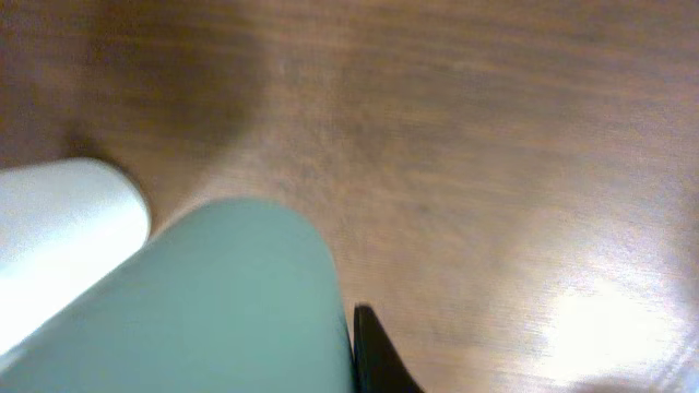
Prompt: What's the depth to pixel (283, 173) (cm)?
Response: Approx. 17 centimeters.

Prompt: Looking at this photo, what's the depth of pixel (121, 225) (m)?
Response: Approx. 0.17 meters.

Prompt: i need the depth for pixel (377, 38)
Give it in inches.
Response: Approx. 6 inches.

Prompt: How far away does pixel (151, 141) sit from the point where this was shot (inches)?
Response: Approx. 7 inches.

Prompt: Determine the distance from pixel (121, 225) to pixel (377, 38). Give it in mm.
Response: Approx. 148 millimeters.

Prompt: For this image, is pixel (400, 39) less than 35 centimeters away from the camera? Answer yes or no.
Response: Yes.

